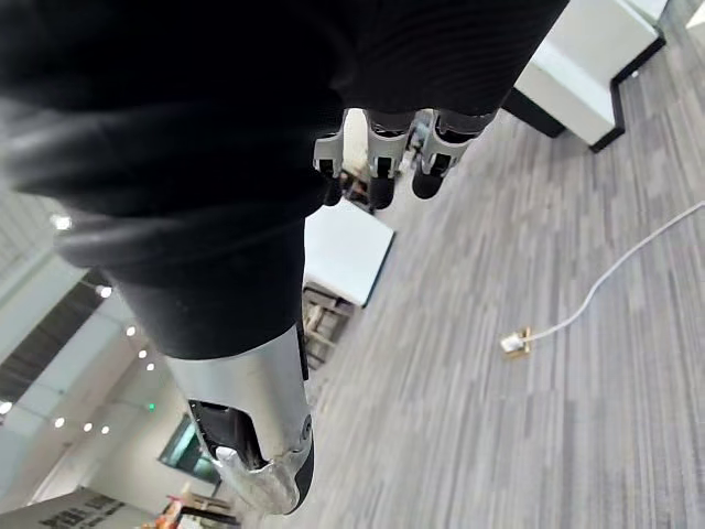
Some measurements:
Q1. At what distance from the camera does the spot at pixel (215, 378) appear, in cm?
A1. 6.8 cm or so.

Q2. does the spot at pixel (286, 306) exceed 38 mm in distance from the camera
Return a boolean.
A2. True

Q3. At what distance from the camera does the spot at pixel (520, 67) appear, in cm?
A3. 8.1 cm from the camera.

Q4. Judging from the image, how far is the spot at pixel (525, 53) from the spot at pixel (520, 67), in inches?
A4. Somewhere around 0.2 in.

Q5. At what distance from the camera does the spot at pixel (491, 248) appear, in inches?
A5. Close to 63.2 in.

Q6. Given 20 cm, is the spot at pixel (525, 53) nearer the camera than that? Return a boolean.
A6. True

